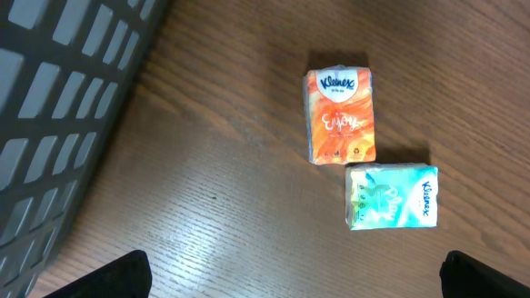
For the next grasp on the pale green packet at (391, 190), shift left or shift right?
Right
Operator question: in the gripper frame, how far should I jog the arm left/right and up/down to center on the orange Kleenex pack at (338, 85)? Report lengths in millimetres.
Right by 36 millimetres; up by 26 millimetres
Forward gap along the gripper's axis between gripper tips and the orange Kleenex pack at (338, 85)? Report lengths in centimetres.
16.2 centimetres
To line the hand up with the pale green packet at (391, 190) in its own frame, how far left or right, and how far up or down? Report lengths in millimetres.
Right by 79 millimetres; down by 51 millimetres
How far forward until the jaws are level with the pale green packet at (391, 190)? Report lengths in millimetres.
133 millimetres
